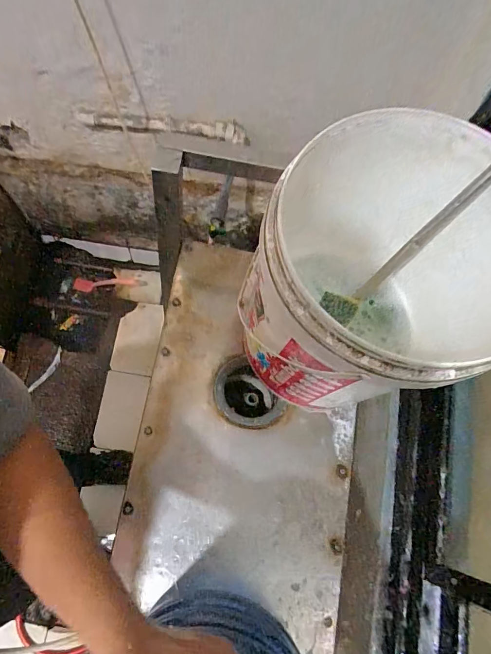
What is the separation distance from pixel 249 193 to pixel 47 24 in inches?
23.64

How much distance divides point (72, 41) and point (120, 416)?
1000mm

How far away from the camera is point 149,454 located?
0.59 meters

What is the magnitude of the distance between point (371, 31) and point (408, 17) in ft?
0.19

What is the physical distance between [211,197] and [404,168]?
68.3 centimetres

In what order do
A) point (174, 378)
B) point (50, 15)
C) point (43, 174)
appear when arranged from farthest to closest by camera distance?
point (43, 174) > point (50, 15) > point (174, 378)

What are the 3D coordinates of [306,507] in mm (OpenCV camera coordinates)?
(97, 304, 592)

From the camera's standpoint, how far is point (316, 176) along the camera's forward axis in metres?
0.59

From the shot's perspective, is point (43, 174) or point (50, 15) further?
point (43, 174)

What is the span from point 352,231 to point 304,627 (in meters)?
0.63

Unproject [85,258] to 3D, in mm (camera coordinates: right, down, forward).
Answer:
(-647, -250, 1487)

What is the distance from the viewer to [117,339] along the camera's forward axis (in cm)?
136.7

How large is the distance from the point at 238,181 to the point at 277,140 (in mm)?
140

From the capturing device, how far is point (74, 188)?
1148 millimetres

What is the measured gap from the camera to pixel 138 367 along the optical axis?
1349 millimetres

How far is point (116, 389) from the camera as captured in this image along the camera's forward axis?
1.32m

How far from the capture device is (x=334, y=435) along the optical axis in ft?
2.13

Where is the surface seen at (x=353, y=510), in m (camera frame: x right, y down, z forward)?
(0.205, 0.365, 0.709)

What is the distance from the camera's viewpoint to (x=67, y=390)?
128.0cm

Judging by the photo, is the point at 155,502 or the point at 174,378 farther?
the point at 174,378

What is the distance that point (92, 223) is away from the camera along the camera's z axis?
127.5 centimetres

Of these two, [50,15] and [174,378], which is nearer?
[174,378]

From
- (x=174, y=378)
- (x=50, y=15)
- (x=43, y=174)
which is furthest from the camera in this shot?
(x=43, y=174)
